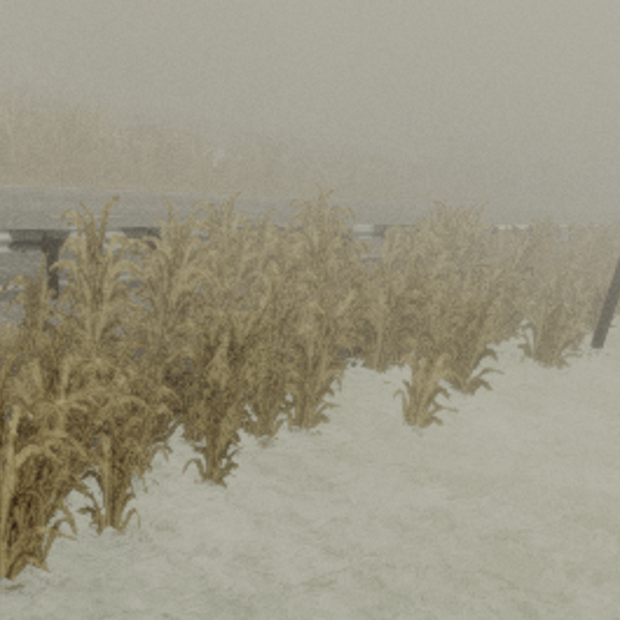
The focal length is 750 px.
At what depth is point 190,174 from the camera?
29.6 m

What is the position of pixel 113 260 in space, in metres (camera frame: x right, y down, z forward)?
(-2.04, -0.41, 8.81)

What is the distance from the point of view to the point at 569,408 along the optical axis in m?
12.9

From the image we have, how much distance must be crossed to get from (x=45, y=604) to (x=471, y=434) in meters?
6.70

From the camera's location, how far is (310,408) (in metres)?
9.08

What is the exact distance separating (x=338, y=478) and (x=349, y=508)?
2.32ft

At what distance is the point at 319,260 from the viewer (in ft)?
39.1

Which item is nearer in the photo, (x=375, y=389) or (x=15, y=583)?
(x=15, y=583)

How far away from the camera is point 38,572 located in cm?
586

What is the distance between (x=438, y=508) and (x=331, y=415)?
2.66 metres

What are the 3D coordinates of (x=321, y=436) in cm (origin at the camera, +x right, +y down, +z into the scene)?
(17, 169, 976)

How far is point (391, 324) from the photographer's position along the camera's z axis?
463 inches

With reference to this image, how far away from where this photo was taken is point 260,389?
341 inches

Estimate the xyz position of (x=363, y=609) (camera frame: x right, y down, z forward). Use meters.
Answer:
(0.45, 2.62, 6.20)

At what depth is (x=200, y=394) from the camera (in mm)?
8239
